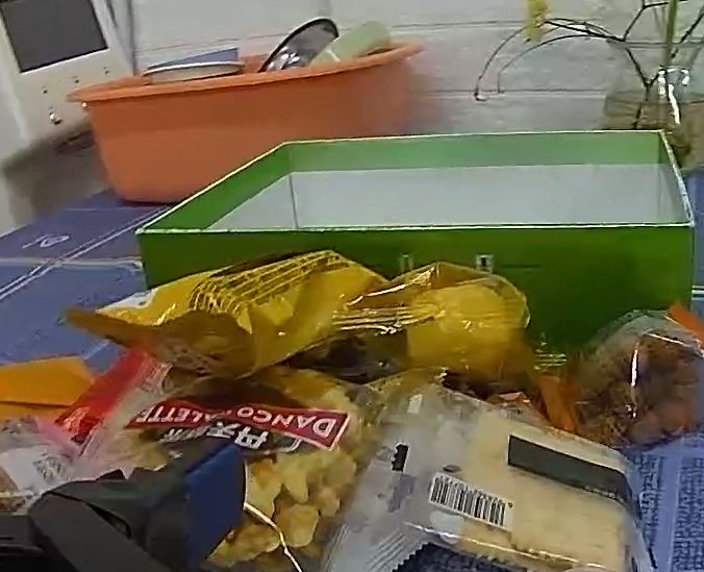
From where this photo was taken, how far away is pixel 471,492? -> 22.3 cm
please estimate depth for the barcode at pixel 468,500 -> 22.0 cm
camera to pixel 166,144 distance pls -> 70.2 cm
